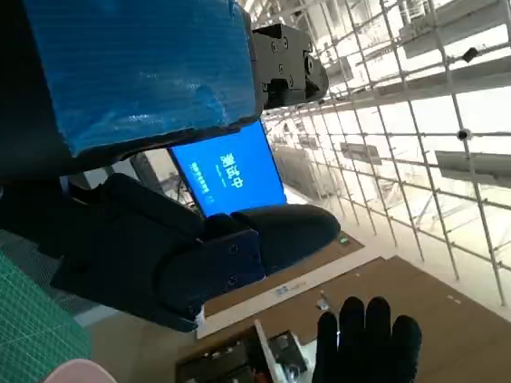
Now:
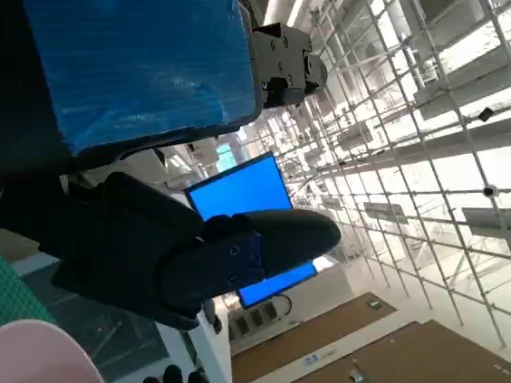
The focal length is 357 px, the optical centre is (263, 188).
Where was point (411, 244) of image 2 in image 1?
[383, 185]
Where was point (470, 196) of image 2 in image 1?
[444, 138]
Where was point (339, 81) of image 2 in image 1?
[322, 11]
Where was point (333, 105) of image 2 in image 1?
[315, 39]
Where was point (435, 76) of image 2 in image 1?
[422, 11]
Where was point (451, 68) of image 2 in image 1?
[440, 2]
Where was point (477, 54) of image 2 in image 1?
out of view
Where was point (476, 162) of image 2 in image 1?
[454, 105]
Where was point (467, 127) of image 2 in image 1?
[450, 67]
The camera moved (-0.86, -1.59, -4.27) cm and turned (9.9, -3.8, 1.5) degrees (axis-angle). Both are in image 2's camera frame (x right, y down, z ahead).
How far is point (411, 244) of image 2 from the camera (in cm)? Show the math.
Match in image 1: (383, 185)
Lens distortion: small
With the camera's turn undone = (383, 185) rotated by (-9.9, 3.8, -1.5) degrees = (413, 244)
Shift in x = 413 - 411 = 2 px, too small to triangulate
Estimated depth ~ 425.7 cm
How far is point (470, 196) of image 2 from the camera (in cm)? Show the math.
Match in image 1: (444, 138)
Lens distortion: small
With the camera's turn undone = (444, 138) rotated by (-9.9, 3.8, -1.5) degrees = (472, 194)
Shift in x = 472 - 470 = 2 px, too small to triangulate
Estimated depth ~ 315.1 cm
